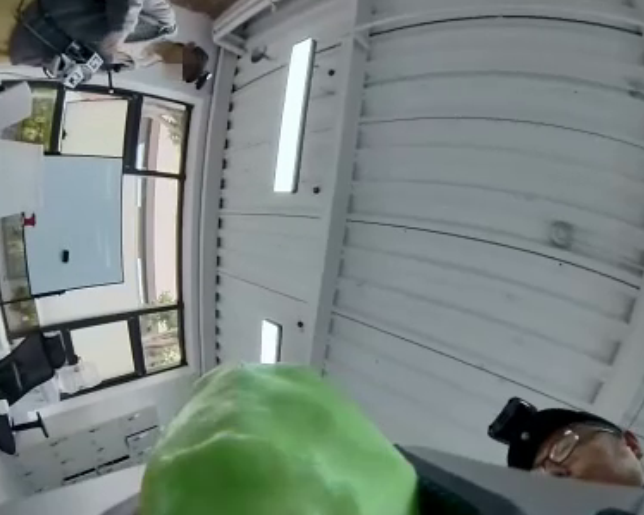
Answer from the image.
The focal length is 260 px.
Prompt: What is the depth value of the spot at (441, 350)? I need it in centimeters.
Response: Depth: 153.1 centimeters.

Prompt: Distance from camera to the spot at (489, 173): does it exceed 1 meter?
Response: Yep.

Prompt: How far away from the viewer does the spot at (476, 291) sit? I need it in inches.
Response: It's 56.5 inches away.

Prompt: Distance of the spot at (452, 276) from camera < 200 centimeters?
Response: Yep.

